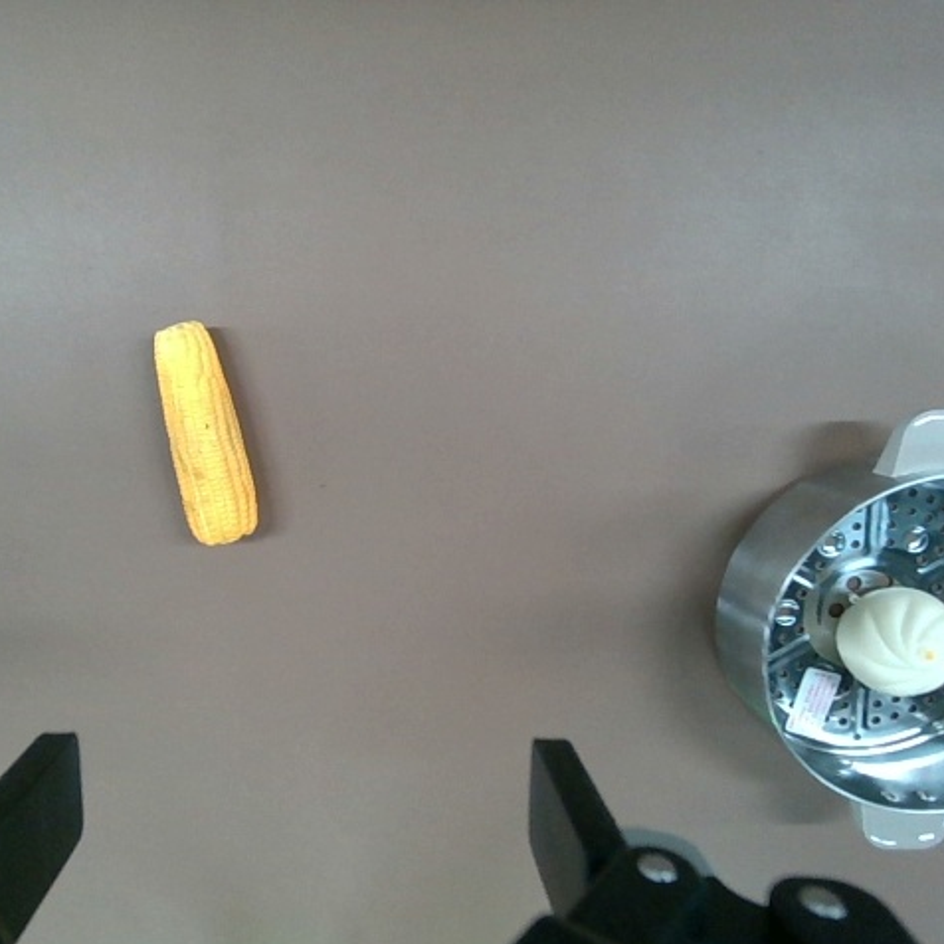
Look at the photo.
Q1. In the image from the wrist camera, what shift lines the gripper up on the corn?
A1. Move the gripper 0.09 metres to the left and 0.04 metres up.

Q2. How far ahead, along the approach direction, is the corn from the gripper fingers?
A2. About 0.37 metres along the axis.

